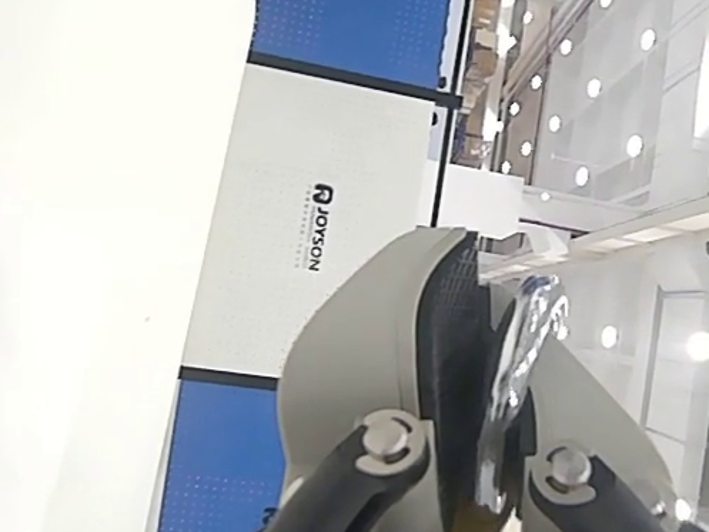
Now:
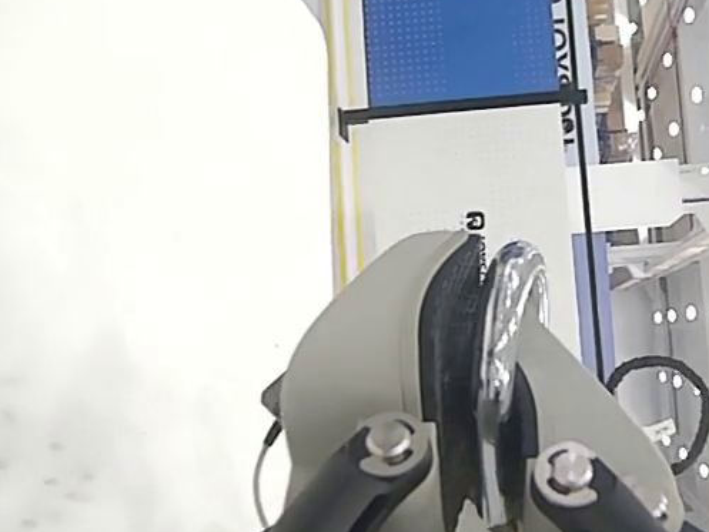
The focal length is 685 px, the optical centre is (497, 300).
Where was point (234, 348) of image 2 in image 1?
[121, 323]
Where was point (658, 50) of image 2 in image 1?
[529, 70]
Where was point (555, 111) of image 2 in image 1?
[428, 108]
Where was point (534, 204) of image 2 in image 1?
[381, 188]
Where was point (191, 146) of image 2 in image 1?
[135, 119]
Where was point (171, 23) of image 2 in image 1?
out of view
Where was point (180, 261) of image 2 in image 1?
[101, 235]
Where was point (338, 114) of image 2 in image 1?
hidden
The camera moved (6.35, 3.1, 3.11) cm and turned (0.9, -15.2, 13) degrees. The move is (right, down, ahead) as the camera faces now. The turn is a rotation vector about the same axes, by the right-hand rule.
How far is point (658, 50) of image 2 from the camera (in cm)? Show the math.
In image 1: (529, 70)
Lens distortion: small
With the camera's turn undone = (529, 70) rotated by (-0.9, 15.2, -13) degrees = (661, 51)
Parallax in x = 661 − 658 = 3 px, too small to triangulate
Depth ≈ 1022.2 cm
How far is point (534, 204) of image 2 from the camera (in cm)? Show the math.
In image 1: (381, 188)
Lens distortion: small
With the camera's turn undone = (381, 188) rotated by (-0.9, 15.2, -13) degrees = (542, 209)
Parallax in x = 542 − 534 = 8 px, too small to triangulate
Depth ≈ 313.4 cm
